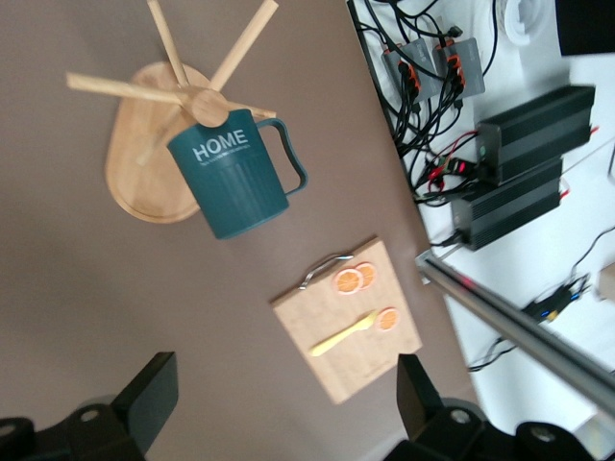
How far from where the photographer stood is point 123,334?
59.3 cm

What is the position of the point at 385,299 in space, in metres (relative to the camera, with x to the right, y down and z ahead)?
(0.154, 0.132, 0.764)

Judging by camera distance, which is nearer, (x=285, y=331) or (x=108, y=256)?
(x=108, y=256)

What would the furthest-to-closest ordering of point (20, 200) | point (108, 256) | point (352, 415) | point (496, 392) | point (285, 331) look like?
1. point (496, 392)
2. point (352, 415)
3. point (285, 331)
4. point (108, 256)
5. point (20, 200)

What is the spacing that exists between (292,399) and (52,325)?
47.7 cm

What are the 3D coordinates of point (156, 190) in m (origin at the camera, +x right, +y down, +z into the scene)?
(-0.217, -0.062, 0.522)

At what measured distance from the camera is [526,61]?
0.70 metres

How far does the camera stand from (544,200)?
78.3 cm

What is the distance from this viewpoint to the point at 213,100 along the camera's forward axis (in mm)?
249

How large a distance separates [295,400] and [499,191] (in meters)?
0.60

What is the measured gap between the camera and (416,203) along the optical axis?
72.2 centimetres

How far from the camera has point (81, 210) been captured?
1.650 feet

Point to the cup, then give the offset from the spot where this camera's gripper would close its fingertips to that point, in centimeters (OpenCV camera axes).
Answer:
(235, 177), offset (-5.3, -11.1, 15.2)

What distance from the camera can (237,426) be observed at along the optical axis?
0.76 metres

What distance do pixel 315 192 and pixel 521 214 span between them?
45.5 cm

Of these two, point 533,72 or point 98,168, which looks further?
point 533,72

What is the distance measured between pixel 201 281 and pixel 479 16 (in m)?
0.65

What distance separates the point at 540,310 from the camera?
1015mm
